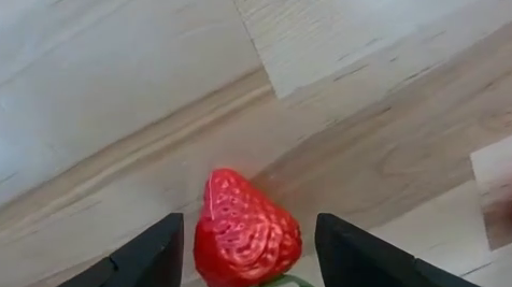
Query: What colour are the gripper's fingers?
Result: Black or dark grey
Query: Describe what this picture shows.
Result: A shiny red strawberry, with a bit of green at its base, sits on a light wooden surface between the two dark fingers of a gripper.
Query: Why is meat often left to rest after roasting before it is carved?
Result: Resting helps the meat keep its juices when it is cut.
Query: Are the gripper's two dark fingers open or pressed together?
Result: The gripper's fingers are open, with a gap between them.
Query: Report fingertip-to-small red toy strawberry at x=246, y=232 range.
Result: about 1.7 centimetres
